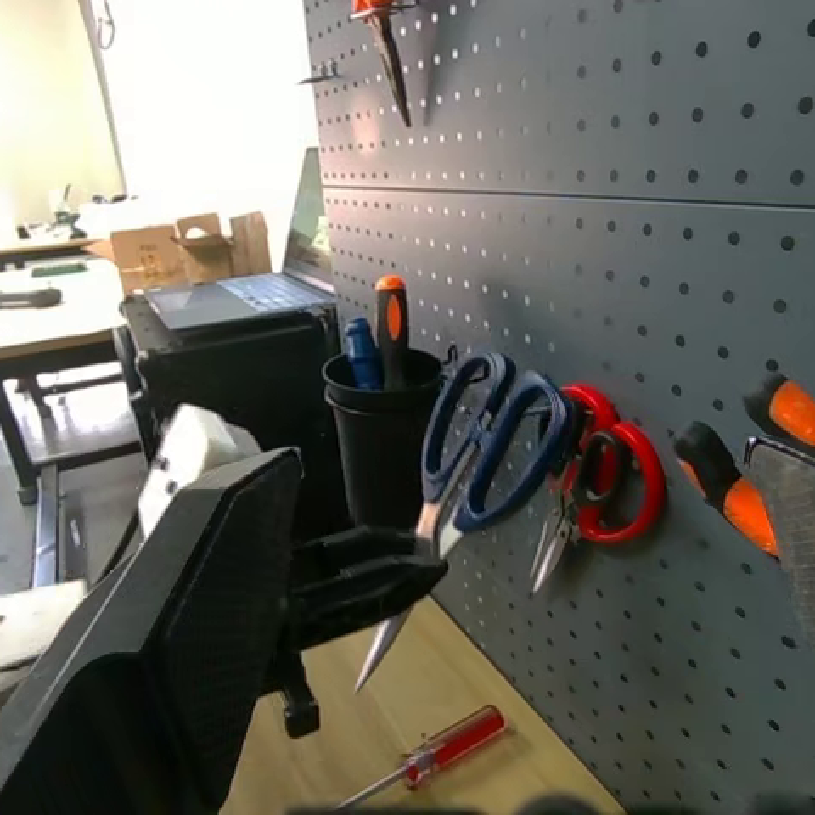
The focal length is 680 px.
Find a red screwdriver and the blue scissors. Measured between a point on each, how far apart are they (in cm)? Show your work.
Red screwdriver: pixel (484, 725), depth ~ 49.2 cm
Blue scissors: pixel (469, 467), depth ~ 32.3 cm
Gap in the image plane ~ 20.4 cm
Depth gap = 49.2 - 32.3 = 16.9 cm
Total distance = sqrt(gap in the image plane**2 + depth gap**2) = sqrt(20.4**2 + 16.9**2) = 26.5 cm
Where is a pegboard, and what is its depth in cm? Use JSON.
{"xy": [661, 652], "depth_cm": 36.5}
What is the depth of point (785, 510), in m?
0.097
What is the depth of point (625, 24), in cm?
28.5
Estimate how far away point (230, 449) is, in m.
0.237
